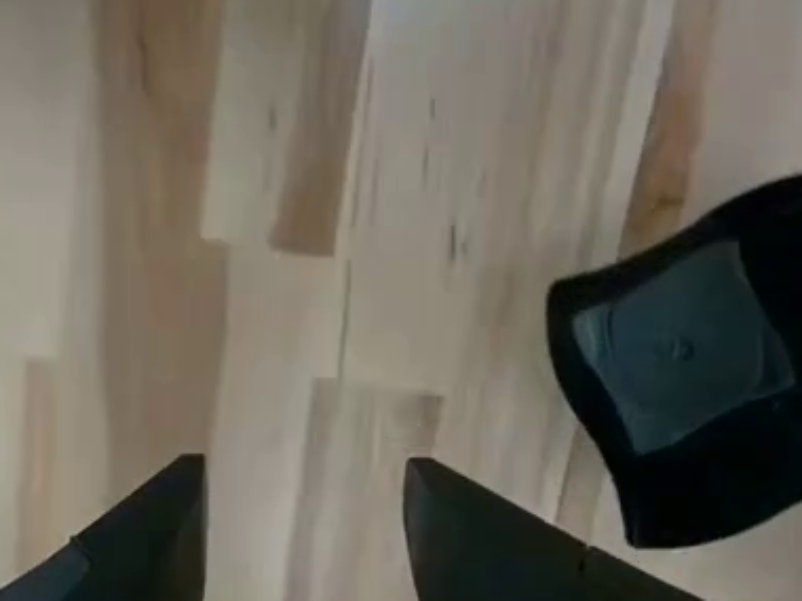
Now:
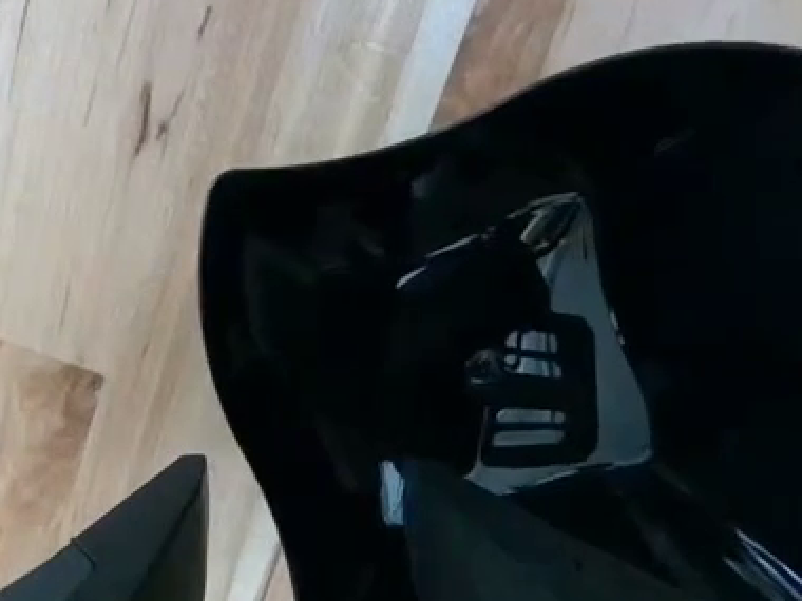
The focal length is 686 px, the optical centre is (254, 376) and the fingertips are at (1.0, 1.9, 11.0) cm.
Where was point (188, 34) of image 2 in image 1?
[473, 192]
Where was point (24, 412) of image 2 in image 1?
[396, 427]
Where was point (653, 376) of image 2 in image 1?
[790, 334]
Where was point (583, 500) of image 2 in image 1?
[753, 418]
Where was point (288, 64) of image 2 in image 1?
[536, 197]
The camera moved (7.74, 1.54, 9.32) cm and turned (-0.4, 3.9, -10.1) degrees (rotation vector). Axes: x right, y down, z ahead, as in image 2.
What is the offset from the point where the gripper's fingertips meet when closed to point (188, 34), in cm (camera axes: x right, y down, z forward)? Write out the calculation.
Match in image 1: (473, 192)
Lens distortion: small
Corrected for the turn = (473, 192) rotated by (0.4, -3.9, 10.1) degrees = (452, 227)
Shift in x = 452 − 188 = 264 px
Pixels from centre = 452 − 254 = 198 px
Depth = (focal length × move right − pixels from centre × move ahead) / shift = (686 × 7.74 − 198 × 9.32) / 264 = (5309.64 − 1845.36) / 264 = 3464.28 / 264 = 13.1 cm
Right of the camera = (x − centre x) × depth / focal length = (188 − 254) × 13.1 / 686 = -1.3 cm
Down from the camera = (y − centre y) × depth / focal length = (34 − 376) × 13.1 / 686 = -6.5 cm
From the fingertips = (right, down, depth) − fingertips = (-1.3, -6.5, 13.1) − (1.0, 1.9, 11.0) = (-2.3, -8.4, 2.1) cm
Between the fingers? no
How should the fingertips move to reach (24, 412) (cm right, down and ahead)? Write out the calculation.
Match in image 1: (396, 427)
Lens distortion: small
Corrected for the turn = (396, 427) rotated by (0.4, -3.9, 10.1) degrees = (338, 441)
Shift in x = 338 − 24 = 314 px
Pixels from centre = 338 − 254 = 84 px
Depth = (focal length × move right − pixels from centre × move ahead) / shift = (686 × 7.74 − 84 × 9.32) / 314 = (5309.64 − 782.88) / 314 = 4526.76 / 314 = 14.4 cm
Right of the camera = (x − centre x) × depth / focal length = (24 − 254) × 14.4 / 686 = -4.8 cm
Down from the camera = (y − centre y) × depth / focal length = (412 − 376) × 14.4 / 686 = 0.8 cm
From the fingertips = (right, down, depth) − fingertips = (-4.8, 0.8, 14.4) − (1.0, 1.9, 11.0) = (-5.8, -1.1, 3.4) cm
Between the fingers? no
